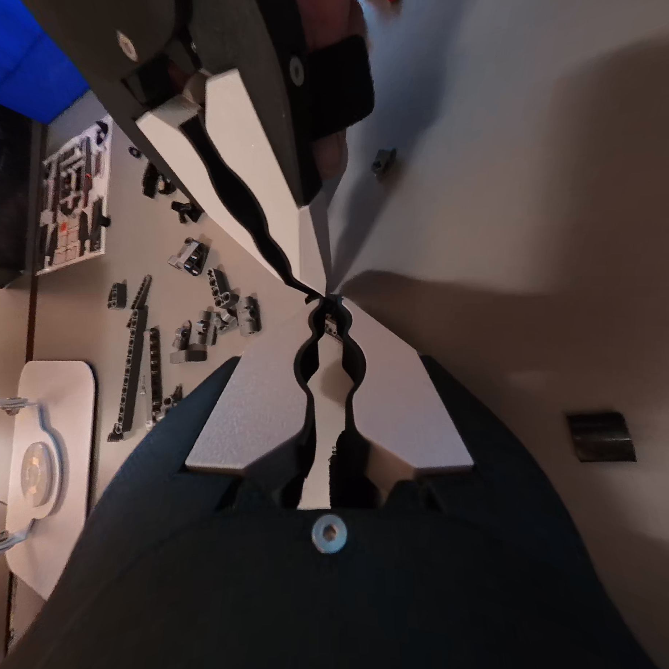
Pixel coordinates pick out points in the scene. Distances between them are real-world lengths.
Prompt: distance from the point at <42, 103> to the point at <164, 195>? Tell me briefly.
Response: The distance is about 261 mm.

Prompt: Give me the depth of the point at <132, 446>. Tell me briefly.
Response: 244 mm.

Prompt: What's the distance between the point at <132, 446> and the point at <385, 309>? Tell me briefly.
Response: Somewhere around 240 mm.

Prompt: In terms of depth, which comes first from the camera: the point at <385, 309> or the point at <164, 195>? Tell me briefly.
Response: It's the point at <385, 309>.

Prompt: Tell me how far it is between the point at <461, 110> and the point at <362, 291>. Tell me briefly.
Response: The distance is about 100 mm.

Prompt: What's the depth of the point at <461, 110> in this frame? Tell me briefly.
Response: 142 mm.

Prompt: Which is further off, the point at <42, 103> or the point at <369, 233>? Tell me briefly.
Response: The more distant is the point at <42, 103>.

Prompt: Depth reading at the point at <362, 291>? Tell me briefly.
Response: I'd estimate 160 mm.

